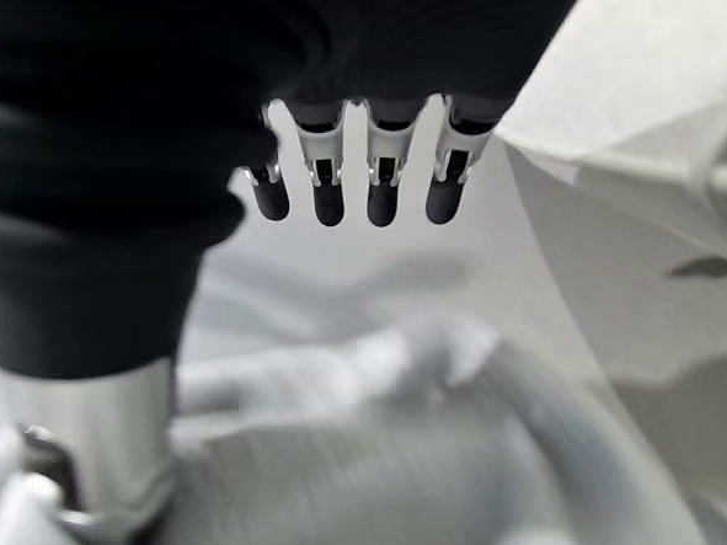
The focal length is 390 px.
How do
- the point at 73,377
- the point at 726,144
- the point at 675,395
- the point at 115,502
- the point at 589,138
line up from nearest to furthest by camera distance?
the point at 73,377, the point at 115,502, the point at 726,144, the point at 589,138, the point at 675,395

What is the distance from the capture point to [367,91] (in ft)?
0.270

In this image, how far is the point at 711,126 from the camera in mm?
132

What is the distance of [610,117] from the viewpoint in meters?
0.171

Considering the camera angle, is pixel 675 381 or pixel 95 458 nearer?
pixel 95 458

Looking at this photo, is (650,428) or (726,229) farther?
(650,428)

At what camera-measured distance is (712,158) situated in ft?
0.411

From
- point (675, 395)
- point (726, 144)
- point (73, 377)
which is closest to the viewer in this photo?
point (73, 377)

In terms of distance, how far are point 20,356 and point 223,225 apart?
0.040 metres

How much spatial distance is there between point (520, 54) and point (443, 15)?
0.069 ft

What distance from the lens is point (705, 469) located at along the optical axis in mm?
208

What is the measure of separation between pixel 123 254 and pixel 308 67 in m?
0.043

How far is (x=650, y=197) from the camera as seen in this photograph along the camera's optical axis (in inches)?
5.75

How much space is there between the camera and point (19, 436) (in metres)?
0.074

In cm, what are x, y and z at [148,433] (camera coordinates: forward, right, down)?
(8.5, -4.9, 3.7)

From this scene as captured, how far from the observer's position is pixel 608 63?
0.187 m

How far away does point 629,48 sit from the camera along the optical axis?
185 millimetres

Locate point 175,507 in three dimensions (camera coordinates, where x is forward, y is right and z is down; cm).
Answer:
(11.1, -5.6, 7.1)

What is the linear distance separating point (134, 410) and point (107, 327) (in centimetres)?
2.6

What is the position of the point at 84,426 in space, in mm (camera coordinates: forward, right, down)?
(71, -54, 30)

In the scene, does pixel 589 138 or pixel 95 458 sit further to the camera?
pixel 589 138

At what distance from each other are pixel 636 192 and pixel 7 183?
0.581 ft

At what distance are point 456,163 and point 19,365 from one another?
5.04 inches
